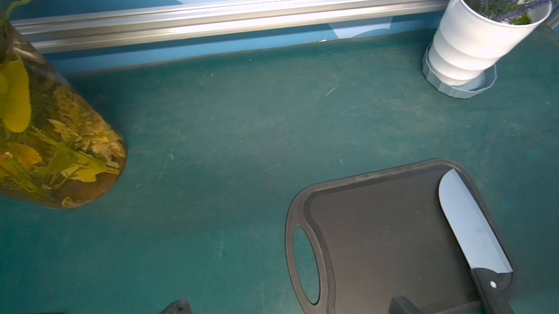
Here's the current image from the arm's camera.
How far do I need to slide sideways to line up with the knife at 469,221 (centimetres)?
right by 26.0 cm
So how far away from us is the knife at 469,221 in this picture (centimetres)?
29.9 cm
